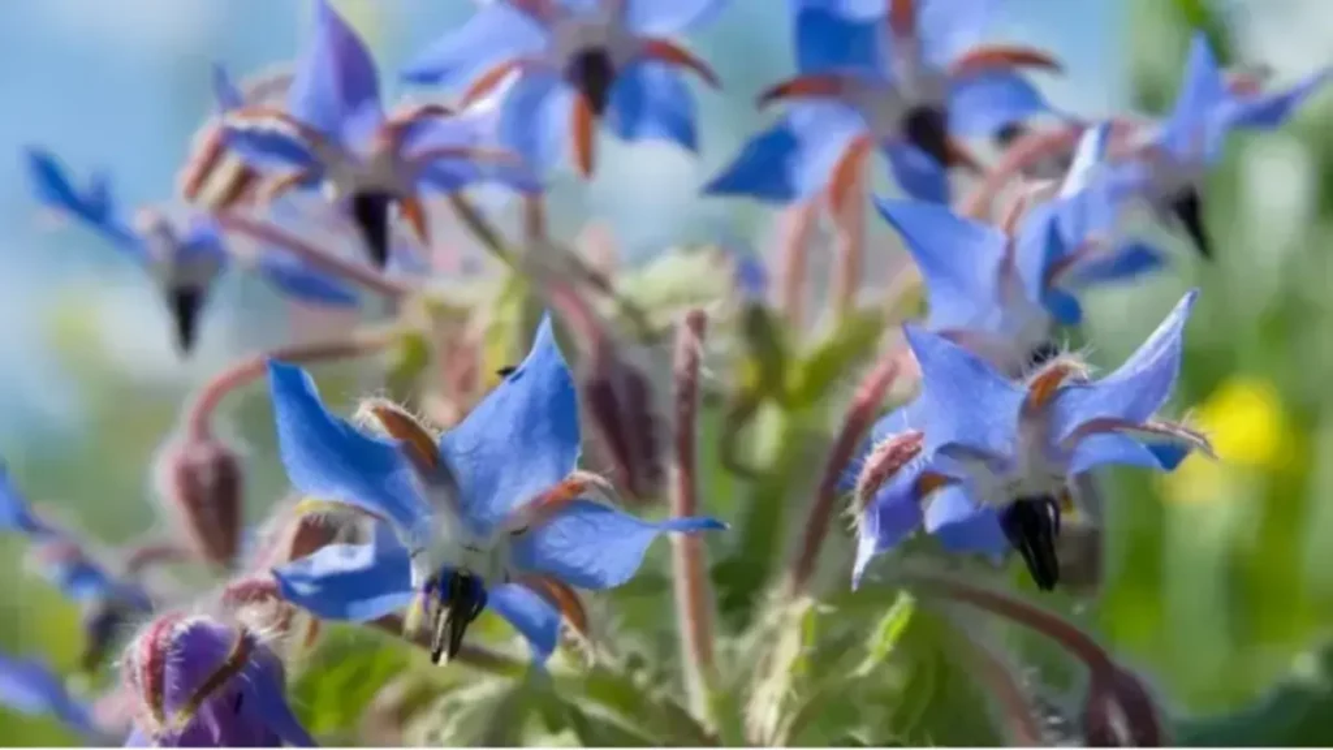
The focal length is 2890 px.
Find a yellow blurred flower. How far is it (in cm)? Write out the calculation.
Location: (1233, 439)
Edge pixels: (1174, 500), (1277, 392)
Span in the image = sqrt((1277 - 1174)^2 + (500 - 392)^2) = 149 px
Actual span ≈ 1.5 cm
Distance = focal length * actual span / span in the image = 2890 * 1.5 / 149 = 29.1 cm
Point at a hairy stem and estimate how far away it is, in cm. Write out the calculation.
Location: (686, 505)
Edge pixels: (686, 318), (707, 722)
Span in the image = sqrt((707 - 686)^2 + (722 - 318)^2) = 405 px
Actual span ≈ 2.5 cm
Distance = focal length * actual span / span in the image = 2890 * 2.5 / 405 = 17.8 cm
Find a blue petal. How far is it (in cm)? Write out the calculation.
Location: (517, 436)
Edge pixels: (469, 525), (560, 354)
Span in the image = sqrt((560 - 469)^2 + (525 - 354)^2) = 194 px
Actual span ≈ 1.0 cm
Distance = focal length * actual span / span in the image = 2890 * 1.0 / 194 = 14.9 cm
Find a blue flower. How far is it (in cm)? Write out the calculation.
Location: (461, 511)
Edge pixels: (289, 478), (721, 526)
Span in the image = sqrt((721 - 289)^2 + (526 - 478)^2) = 435 px
Actual span ≈ 2.4 cm
Distance = focal length * actual span / span in the image = 2890 * 2.4 / 435 = 15.9 cm
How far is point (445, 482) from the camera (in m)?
0.16
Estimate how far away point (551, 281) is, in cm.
19.4
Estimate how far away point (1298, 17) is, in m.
0.29
